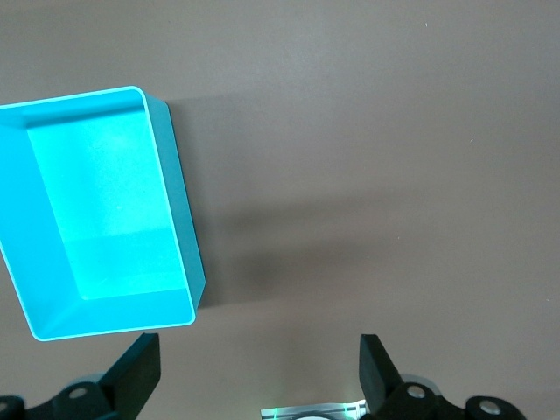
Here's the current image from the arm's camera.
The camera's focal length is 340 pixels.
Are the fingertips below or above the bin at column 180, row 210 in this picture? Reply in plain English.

The fingertips appear below the bin at column 180, row 210 in the picture.

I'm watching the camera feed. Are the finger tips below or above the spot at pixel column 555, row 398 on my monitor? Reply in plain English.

The finger tips appear above the spot at pixel column 555, row 398 in the image.

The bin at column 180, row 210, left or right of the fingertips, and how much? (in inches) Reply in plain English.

Laterally, the bin at column 180, row 210 lies away from the gripper tips by 5.3 inches to the left.

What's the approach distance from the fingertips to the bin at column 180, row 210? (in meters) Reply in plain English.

The axial distance from the jaws to the bin at column 180, row 210 is 0.316 meters.

